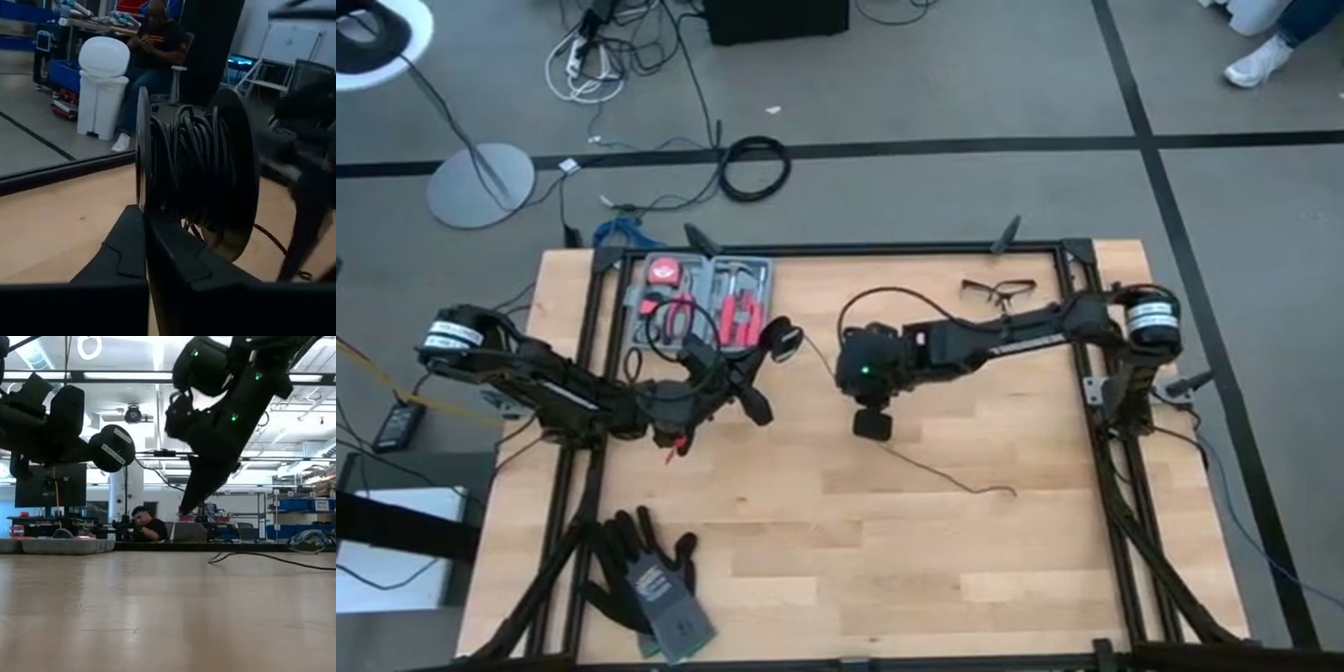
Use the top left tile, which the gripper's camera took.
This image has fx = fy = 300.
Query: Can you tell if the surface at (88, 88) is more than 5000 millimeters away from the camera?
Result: No.
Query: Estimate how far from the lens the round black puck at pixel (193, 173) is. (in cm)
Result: ~12.2 centimeters.
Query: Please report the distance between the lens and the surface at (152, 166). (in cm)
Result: ~11.7 centimeters.
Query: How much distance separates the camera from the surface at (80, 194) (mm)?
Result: ~407 millimeters.
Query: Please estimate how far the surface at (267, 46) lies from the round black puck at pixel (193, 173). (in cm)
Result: ~472.5 centimeters.
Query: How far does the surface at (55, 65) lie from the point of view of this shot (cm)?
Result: ~320.5 centimeters.
